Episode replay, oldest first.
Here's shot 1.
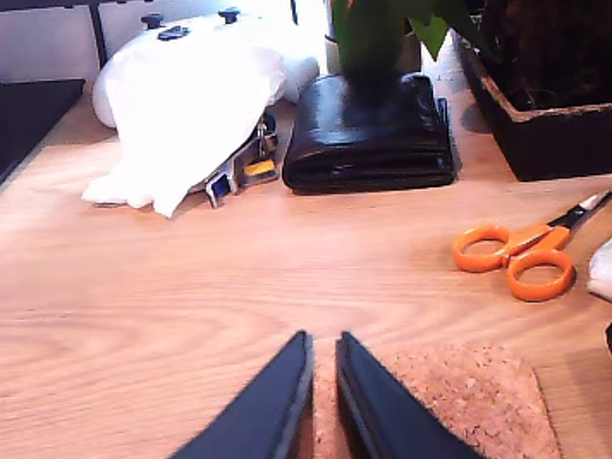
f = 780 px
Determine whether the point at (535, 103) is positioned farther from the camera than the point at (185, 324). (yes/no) yes
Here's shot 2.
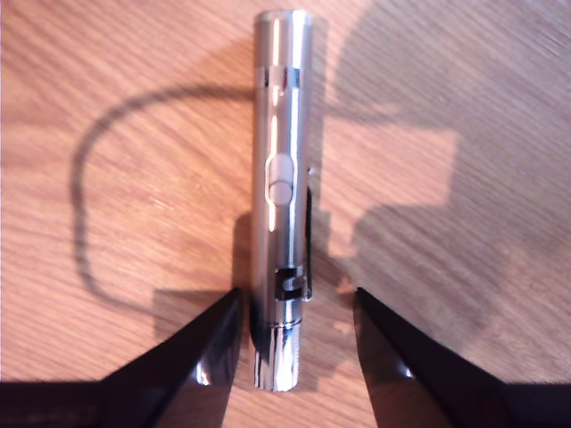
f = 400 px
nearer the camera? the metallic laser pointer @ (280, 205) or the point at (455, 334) the metallic laser pointer @ (280, 205)
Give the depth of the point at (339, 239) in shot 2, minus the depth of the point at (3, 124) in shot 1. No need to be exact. -42cm
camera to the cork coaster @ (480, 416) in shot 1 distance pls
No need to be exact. 28cm
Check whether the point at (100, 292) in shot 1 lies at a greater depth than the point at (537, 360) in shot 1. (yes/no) yes
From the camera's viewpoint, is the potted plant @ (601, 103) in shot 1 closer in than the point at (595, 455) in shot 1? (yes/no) no
